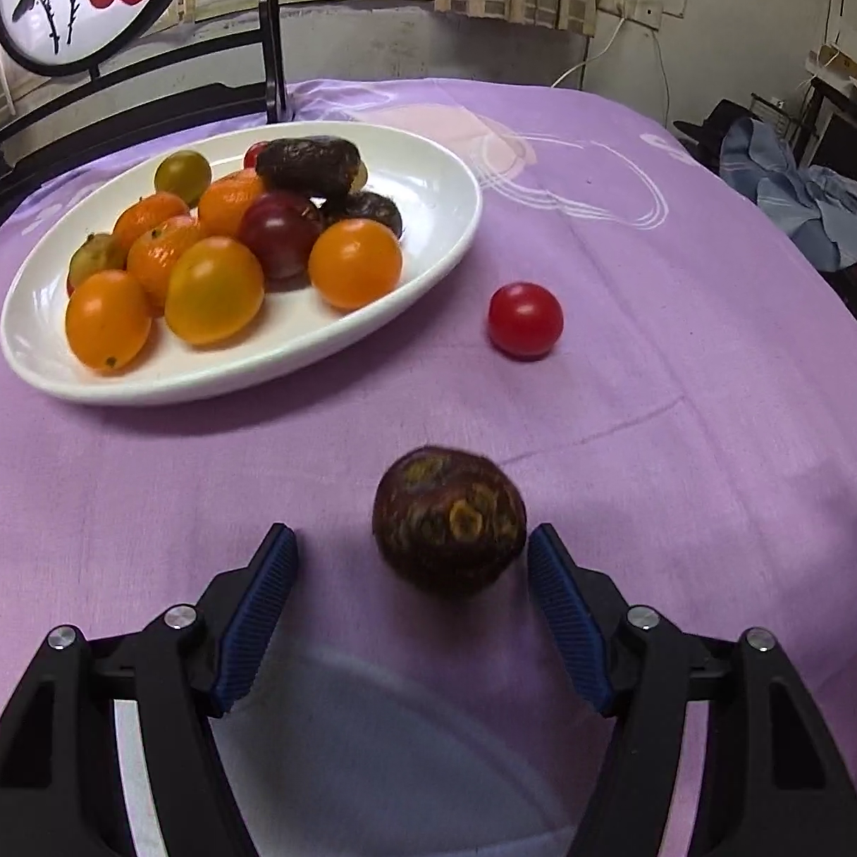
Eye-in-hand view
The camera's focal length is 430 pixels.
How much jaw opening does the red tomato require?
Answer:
about 3.1 centimetres
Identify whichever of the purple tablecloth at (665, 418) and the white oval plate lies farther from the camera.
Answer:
the white oval plate
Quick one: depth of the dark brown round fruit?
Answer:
about 10.7 centimetres
